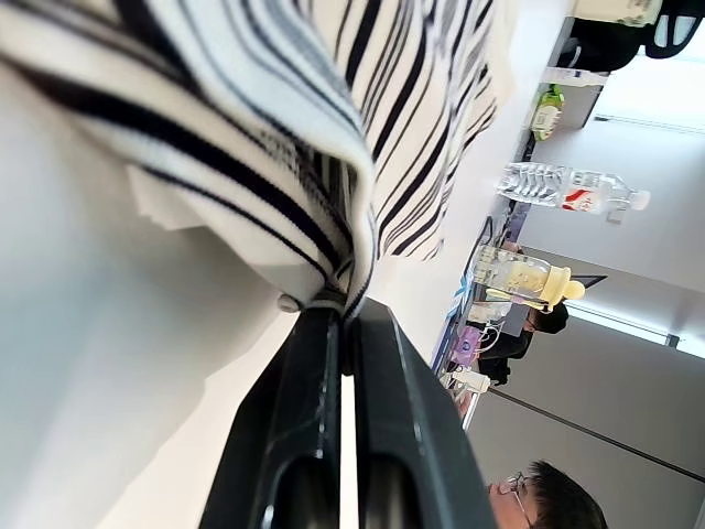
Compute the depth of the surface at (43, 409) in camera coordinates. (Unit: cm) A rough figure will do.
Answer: Depth: 7 cm.
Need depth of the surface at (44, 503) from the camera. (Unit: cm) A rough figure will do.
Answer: It's about 7 cm away.
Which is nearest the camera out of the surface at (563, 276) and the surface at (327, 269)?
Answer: Should be the surface at (327, 269).
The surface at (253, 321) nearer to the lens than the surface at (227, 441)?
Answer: no
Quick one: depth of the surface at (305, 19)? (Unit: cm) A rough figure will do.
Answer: About 7 cm from the camera.
